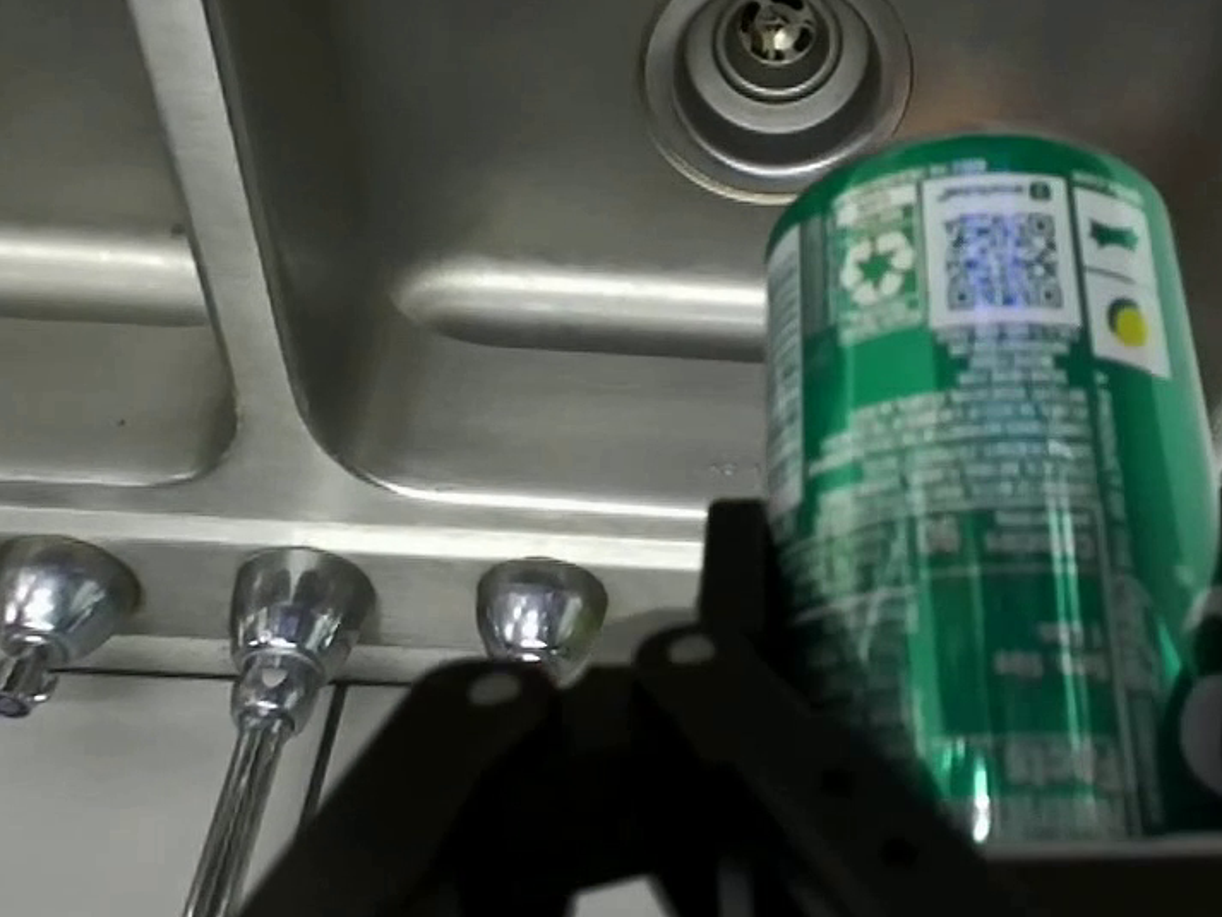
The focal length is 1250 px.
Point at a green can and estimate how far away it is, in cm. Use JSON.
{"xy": [998, 391], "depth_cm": 13.9}
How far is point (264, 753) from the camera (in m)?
0.493
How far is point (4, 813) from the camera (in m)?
0.545
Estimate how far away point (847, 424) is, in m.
0.145
